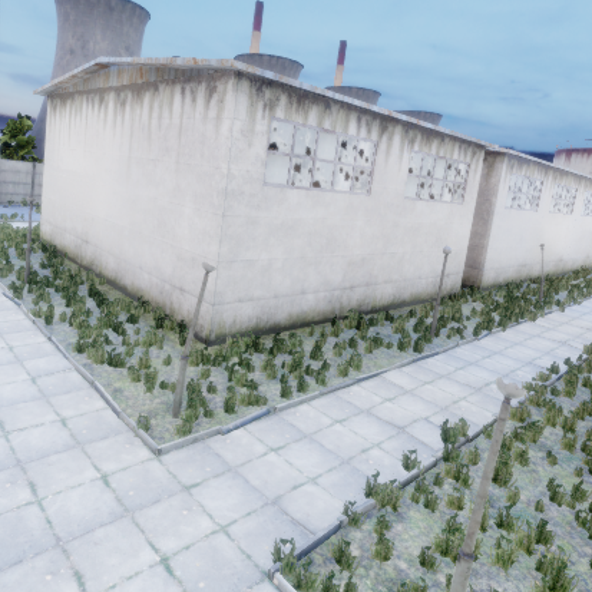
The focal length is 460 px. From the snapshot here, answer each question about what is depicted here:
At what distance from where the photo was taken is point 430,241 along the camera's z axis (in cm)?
2189

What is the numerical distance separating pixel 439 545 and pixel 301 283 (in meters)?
9.72

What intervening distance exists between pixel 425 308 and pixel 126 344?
12.6 m

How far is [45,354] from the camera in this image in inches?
463

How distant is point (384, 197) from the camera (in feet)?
60.0

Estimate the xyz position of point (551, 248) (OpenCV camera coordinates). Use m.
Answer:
(18.74, -3.73, 35.13)

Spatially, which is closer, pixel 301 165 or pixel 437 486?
pixel 437 486

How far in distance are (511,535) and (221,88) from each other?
39.2ft

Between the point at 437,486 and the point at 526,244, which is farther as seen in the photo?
the point at 526,244

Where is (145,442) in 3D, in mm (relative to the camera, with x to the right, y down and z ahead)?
(-2866, 2700, 8951)

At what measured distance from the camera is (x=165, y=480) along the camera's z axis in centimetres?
813

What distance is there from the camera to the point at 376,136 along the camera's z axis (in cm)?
1688

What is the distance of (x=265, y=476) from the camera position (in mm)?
8682

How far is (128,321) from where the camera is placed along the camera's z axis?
14.7 metres

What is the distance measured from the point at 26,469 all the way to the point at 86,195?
14667mm

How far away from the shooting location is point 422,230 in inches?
829

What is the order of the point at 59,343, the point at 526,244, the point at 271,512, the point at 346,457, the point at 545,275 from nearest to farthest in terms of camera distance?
the point at 271,512
the point at 346,457
the point at 59,343
the point at 526,244
the point at 545,275

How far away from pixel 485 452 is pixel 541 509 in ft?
5.72

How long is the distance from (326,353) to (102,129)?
12917 mm

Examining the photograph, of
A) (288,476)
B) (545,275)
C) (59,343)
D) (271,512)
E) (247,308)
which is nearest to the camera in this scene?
(271,512)

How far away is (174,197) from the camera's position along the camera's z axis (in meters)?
14.5

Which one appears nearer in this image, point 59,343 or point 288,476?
point 288,476

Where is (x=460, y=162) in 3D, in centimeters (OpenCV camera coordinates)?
(797, -657, 2220)
